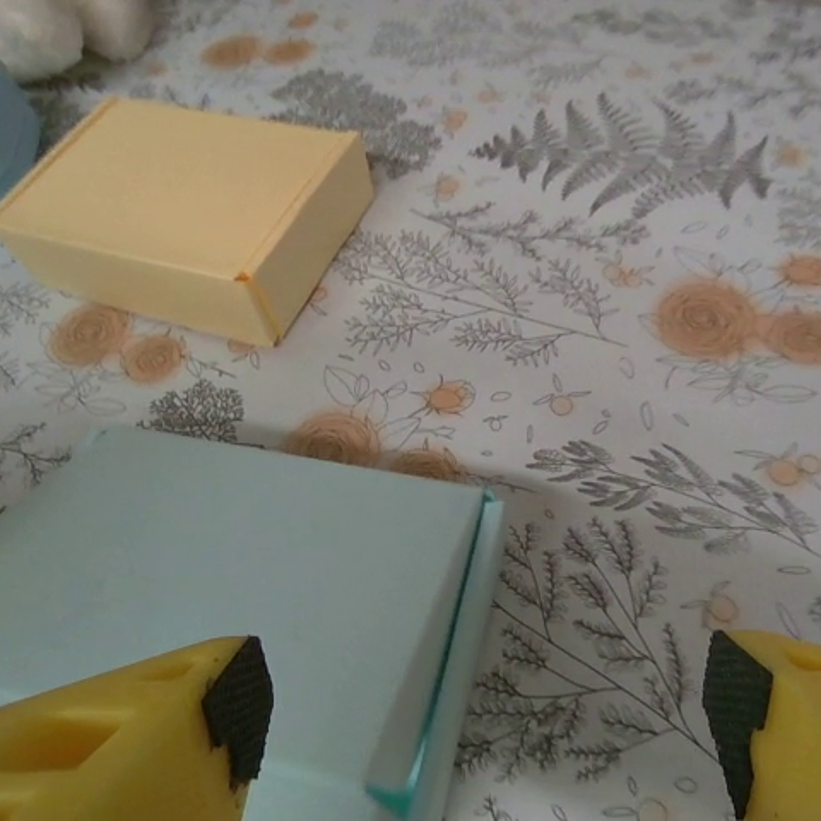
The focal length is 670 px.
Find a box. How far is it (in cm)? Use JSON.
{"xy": [204, 221], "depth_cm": 29.6}
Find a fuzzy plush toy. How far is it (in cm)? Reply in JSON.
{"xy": [36, 35], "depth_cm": 37.4}
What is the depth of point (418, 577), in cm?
18.0
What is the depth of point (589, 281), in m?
0.313
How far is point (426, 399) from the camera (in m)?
0.287
